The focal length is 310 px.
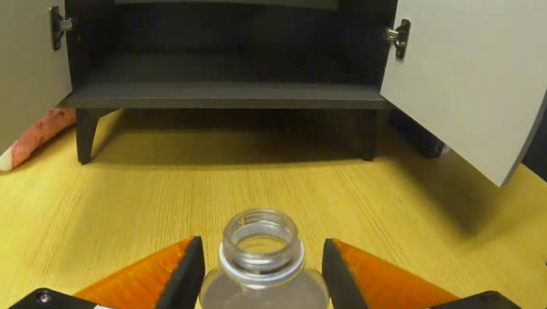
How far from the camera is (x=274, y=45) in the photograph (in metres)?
0.564

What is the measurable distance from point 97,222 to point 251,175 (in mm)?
229

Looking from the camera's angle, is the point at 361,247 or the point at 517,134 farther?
the point at 361,247

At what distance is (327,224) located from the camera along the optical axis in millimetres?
366

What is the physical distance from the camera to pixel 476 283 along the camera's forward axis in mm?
275

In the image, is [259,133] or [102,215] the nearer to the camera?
[102,215]

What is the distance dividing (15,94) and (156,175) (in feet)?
0.796

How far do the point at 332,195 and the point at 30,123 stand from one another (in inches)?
15.36

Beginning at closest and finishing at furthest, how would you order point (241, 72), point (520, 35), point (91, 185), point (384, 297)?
1. point (384, 297)
2. point (520, 35)
3. point (91, 185)
4. point (241, 72)

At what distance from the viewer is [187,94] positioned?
35.5cm

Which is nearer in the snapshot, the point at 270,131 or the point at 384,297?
the point at 384,297

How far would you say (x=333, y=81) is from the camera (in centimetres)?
42.8

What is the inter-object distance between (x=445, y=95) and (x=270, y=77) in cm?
24.5

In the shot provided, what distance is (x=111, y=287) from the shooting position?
0.308 feet

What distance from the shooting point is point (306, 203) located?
1.306 feet

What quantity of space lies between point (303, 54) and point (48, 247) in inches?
21.92

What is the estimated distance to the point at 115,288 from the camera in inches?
3.70

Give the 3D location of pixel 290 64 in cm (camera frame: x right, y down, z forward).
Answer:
(2.9, -17.2, 49.0)

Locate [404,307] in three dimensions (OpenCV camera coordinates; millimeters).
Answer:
(46, 63, 87)

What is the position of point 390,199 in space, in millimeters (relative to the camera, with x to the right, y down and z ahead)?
(168, 78, 409)

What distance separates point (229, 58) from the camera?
0.497 m

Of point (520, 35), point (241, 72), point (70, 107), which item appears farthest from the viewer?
point (241, 72)

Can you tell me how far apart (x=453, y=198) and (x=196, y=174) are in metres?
0.396
